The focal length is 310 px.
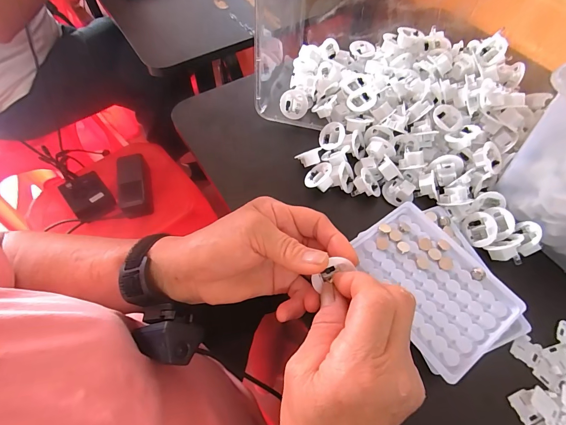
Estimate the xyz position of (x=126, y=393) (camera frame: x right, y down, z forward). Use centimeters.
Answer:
(-9.9, 11.5, 20.0)

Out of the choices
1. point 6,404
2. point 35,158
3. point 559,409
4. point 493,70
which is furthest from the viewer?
point 35,158

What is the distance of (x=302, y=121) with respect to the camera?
38.0cm

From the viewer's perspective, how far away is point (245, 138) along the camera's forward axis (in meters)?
0.385

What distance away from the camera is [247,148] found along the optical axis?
1.241ft

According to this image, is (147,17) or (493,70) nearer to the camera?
(493,70)

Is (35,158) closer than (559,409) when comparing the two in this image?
No

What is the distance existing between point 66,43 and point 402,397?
0.930 meters

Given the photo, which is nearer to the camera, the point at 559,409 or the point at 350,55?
the point at 559,409

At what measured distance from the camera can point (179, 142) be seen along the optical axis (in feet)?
3.125

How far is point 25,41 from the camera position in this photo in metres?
0.605

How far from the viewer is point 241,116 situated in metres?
0.400

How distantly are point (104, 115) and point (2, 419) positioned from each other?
1.327 meters

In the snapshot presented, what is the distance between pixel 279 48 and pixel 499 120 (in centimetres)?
27.7

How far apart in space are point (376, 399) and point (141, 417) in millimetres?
145

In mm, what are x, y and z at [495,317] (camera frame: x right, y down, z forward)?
(173, 86, 258)

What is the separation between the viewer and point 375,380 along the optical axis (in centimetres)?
15.9

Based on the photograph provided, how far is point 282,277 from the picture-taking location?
0.863 feet

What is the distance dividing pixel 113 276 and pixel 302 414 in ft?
0.622

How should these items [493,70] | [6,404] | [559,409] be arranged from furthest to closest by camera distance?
[493,70] → [559,409] → [6,404]

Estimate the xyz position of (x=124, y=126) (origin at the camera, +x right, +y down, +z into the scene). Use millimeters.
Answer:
(-660, -357, 1313)

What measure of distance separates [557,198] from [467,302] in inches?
4.83

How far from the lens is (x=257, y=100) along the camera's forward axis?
0.375 metres
